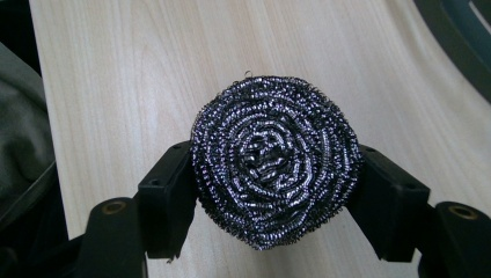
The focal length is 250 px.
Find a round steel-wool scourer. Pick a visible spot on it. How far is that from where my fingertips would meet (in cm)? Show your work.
Where the fingertips would meet: at (265, 153), depth ≈ 11.2 cm
Round steel-wool scourer: at (278, 160), depth ≈ 6.5 cm
Forward = object depth − fingertip depth = 6.5 − 11.2 = -4.7 cm
Right of the fingertips ≈ 0.0 cm
Down from the fingertips ≈ -0.1 cm
Total distance = √(forward² + right² + down²) = √((-4.7)² + 0.0² + (-0.1)²) = 4.7 cm
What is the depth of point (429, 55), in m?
0.15
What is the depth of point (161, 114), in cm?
15.1
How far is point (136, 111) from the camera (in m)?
0.15
